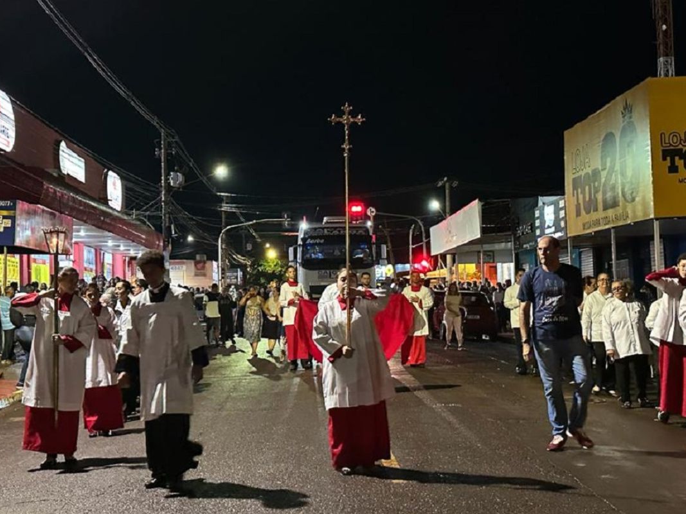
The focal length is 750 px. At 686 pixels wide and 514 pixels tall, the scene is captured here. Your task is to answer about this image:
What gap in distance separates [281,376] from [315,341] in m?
7.19

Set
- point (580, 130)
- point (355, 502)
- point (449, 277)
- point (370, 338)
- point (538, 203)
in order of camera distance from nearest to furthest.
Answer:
point (355, 502) < point (370, 338) < point (580, 130) < point (538, 203) < point (449, 277)

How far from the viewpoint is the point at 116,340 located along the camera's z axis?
9072 mm

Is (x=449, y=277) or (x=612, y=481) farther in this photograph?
(x=449, y=277)

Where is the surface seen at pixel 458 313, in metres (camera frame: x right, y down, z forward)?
(2.80, 1.38, 18.18)

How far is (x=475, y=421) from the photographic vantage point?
343 inches

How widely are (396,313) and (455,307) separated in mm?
9674

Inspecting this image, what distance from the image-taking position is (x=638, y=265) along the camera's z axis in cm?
2529

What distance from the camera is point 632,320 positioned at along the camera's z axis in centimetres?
954

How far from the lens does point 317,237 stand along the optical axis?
2465 cm

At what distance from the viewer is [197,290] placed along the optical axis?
4336cm

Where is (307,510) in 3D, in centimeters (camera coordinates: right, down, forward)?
(-25, 181, 534)

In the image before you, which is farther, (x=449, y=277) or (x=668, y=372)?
(x=449, y=277)

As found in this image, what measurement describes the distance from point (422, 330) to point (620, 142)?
498 cm

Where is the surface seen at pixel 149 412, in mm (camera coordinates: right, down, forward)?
(-1505, 1208, 5838)

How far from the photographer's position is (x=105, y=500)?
18.7ft

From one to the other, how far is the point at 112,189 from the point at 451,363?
2277 cm

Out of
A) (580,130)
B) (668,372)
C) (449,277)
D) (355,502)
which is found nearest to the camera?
(355,502)

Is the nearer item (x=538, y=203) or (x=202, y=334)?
(x=202, y=334)

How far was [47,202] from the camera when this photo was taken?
19304 millimetres

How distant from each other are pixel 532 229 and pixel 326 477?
68.1 feet

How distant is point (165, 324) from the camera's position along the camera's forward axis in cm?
595

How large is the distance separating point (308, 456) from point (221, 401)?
4.06 meters
